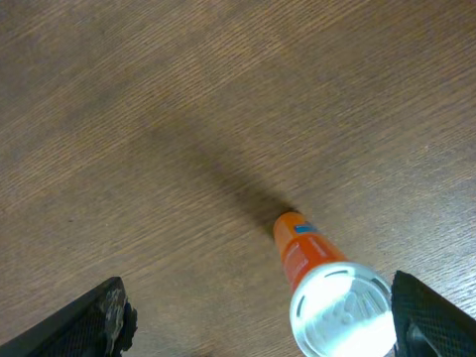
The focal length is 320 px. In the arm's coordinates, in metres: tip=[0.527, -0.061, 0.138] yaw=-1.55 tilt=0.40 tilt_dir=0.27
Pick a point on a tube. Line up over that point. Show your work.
Tube: pixel (322, 278)
Spot straight below the gripper: (267, 216)
Gap right in the image ~ 0.024 m
Gap up in the image ~ 0.004 m
Image right, in the arm's axes = (cos(yaw), sin(yaw)) = (cos(-1.55), sin(-1.55)) = (0.021, -1.000)
Image up, in the arm's axes = (-sin(yaw), cos(yaw)) = (1.000, 0.021)
Move = gap right * image right + gap up * image up = 0.024 * (0.021, -1.000) + 0.004 * (1.000, 0.021) = (0.005, -0.024) m
Target = tip + move = (0.527, -0.061) + (0.005, -0.024) = (0.532, -0.085) m
Length of the move = sqrt(0.005**2 + (-0.024)**2) = 0.025 m
Lined up to begin with (within 0.02 m)? 0.025 >= 0.02, so no
